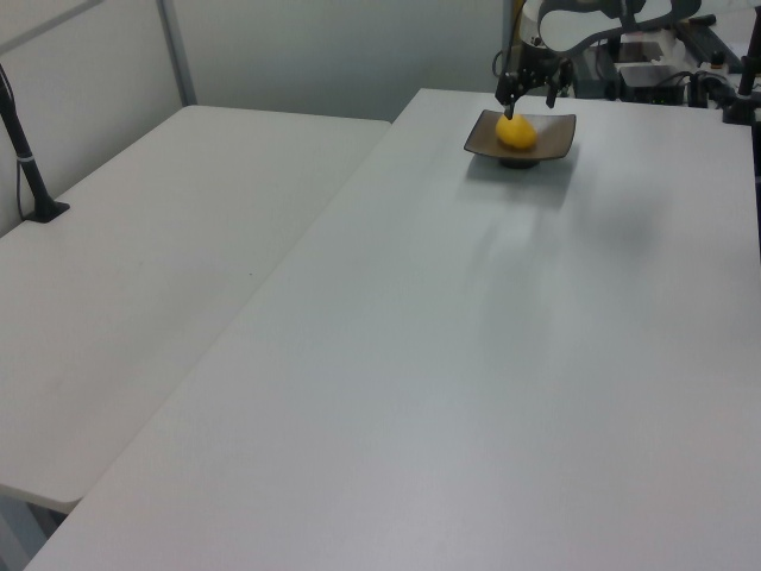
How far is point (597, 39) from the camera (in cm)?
111.9
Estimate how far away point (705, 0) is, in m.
1.011
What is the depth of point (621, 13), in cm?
107.0
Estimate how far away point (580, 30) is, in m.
1.118
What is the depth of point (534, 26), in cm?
126.6
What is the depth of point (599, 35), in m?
1.110
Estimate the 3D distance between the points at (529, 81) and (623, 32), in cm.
29.5
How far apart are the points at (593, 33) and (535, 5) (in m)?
0.171
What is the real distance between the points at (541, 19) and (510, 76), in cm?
20.4
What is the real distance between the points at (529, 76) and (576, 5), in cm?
26.3
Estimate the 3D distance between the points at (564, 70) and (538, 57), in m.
0.099
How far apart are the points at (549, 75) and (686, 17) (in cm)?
37.2
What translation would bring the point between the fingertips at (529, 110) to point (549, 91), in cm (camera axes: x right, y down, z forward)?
3.8, -3.5, -1.2
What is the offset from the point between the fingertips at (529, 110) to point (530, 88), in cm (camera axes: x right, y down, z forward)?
-1.0, -2.7, -6.0
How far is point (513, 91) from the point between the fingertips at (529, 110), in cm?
6.7
